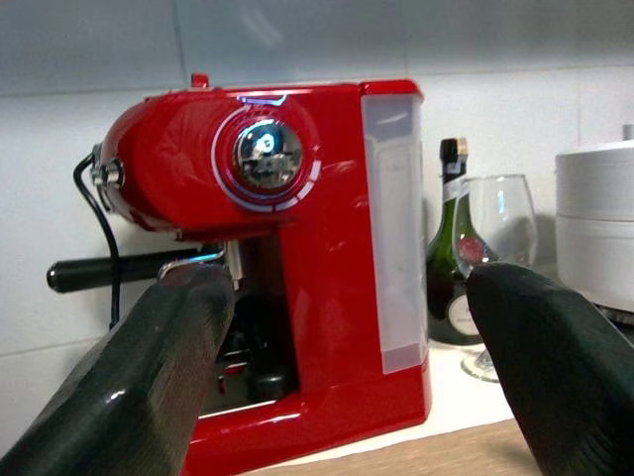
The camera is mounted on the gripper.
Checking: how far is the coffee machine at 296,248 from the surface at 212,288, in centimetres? About 19.8 cm.
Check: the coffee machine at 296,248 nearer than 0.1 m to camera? No.
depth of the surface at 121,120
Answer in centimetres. About 27.5 cm.
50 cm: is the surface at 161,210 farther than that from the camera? No.
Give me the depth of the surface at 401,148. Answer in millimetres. About 295 mm.
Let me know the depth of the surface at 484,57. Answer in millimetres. About 544 mm.
